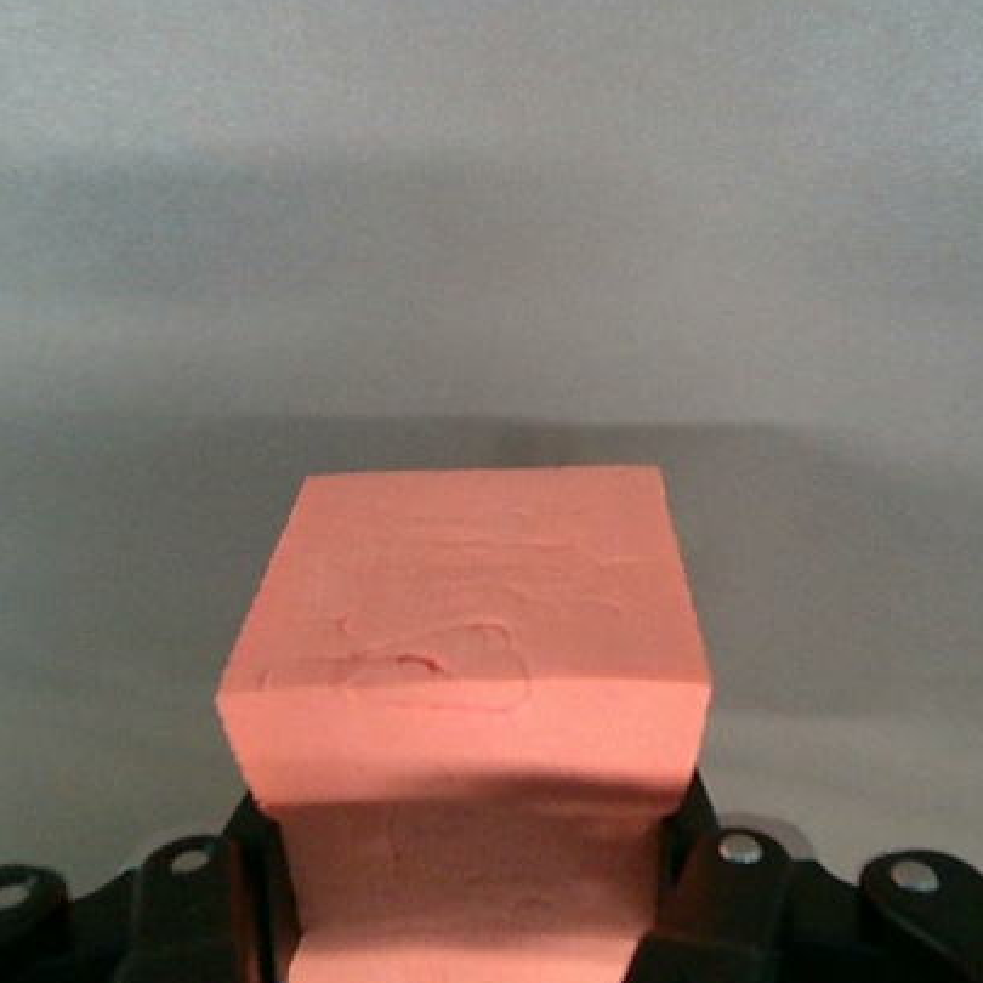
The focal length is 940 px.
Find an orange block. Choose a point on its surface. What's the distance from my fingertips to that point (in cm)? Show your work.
Where the fingertips would meet: at (485, 763), depth ≈ 16.4 cm
Orange block: at (462, 697), depth ≈ 12.0 cm
Forward = object depth − fingertip depth = 12.0 − 16.4 = -4.4 cm
Right of the fingertips ≈ 0.0 cm
Down from the fingertips ≈ -2.4 cm
Straight-line distance = √(forward² + right² + down²) = √((-4.4)² + 0.0² + (-2.4)²) = 5.0 cm
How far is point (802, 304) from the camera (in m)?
0.213
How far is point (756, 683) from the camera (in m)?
0.239
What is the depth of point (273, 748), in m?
0.121
